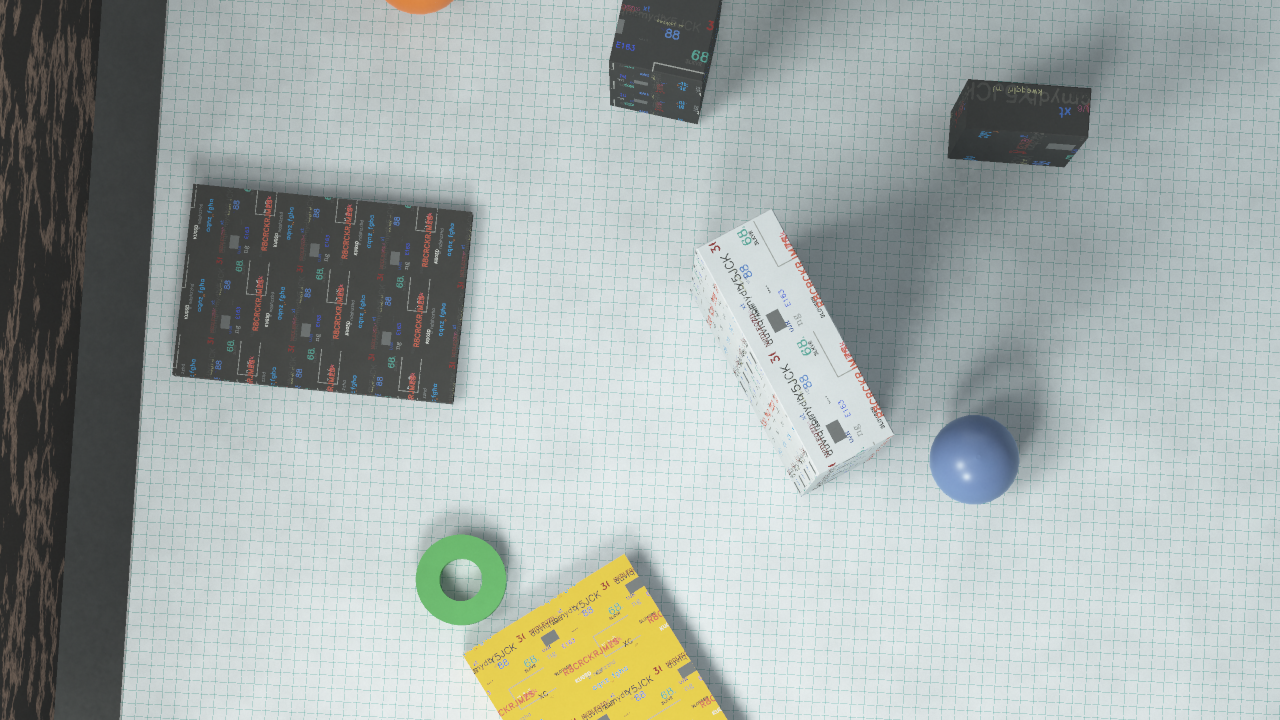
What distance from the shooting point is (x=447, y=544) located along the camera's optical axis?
3.083m

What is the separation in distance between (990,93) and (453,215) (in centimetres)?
42.3

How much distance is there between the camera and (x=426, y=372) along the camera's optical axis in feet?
10.156

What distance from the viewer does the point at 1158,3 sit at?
313.8 cm

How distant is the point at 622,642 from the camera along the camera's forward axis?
3.075 metres

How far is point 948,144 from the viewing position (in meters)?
3.126

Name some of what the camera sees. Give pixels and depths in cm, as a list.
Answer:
- box [1019, 123]: 296.4 cm

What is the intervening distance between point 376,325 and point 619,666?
1.027ft

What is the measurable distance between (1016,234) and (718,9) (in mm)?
340

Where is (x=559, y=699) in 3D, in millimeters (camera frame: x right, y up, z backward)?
(-60, -252, -3072)

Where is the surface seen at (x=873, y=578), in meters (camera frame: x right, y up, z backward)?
(0.175, -0.164, -3.101)

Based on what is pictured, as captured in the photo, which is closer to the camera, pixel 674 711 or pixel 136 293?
pixel 674 711

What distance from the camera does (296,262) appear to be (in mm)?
3102

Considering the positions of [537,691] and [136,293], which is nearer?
[537,691]

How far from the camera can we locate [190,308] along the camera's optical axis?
10.167ft

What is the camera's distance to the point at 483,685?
120.96 inches

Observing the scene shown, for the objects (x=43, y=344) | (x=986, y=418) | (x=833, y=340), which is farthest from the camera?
(x=43, y=344)

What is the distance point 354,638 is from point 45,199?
681mm
